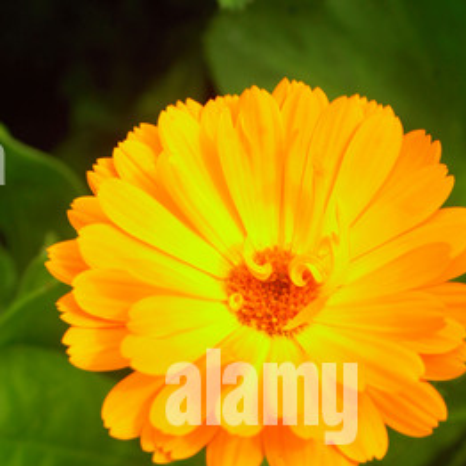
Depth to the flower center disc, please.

About 0.253 m.

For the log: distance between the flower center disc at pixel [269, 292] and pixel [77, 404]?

About 0.052 m.

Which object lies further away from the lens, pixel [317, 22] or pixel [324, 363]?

Pixel [317, 22].

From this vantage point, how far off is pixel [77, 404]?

About 0.287 m.

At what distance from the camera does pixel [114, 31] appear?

About 0.335 m.

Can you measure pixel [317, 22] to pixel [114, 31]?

About 0.048 m.

